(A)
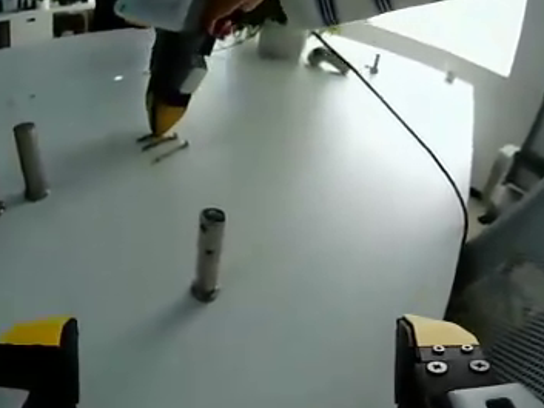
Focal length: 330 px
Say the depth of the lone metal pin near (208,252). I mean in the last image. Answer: roughly 0.173 meters
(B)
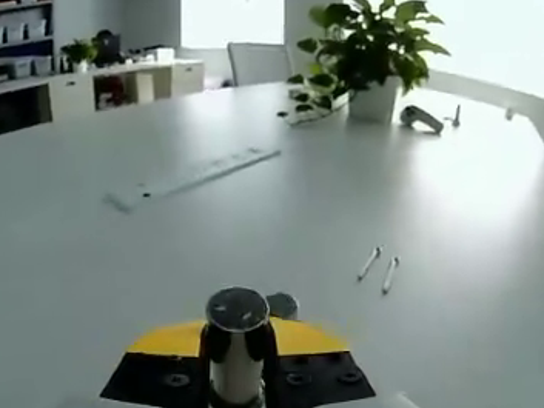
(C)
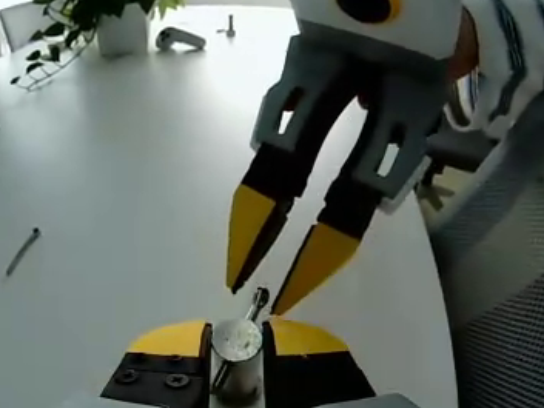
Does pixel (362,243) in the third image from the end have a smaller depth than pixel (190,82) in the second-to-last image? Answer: yes
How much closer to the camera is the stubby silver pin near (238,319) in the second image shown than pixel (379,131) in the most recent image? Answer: 0.038 meters
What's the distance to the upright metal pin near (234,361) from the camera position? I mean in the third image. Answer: roughly 0.114 meters
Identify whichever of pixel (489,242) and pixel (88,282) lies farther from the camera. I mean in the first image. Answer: pixel (489,242)
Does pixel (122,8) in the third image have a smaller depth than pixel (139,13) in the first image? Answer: no
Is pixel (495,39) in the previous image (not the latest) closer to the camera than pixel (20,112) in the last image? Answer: no
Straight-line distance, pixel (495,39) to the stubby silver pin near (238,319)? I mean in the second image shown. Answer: roughly 2.553 meters
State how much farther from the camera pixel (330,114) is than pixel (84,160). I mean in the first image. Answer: roughly 0.235 meters
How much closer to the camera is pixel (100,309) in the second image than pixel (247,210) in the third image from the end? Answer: 0.060 meters
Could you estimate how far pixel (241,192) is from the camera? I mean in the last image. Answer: roughly 0.148 meters
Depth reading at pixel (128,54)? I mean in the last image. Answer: roughly 0.663 meters
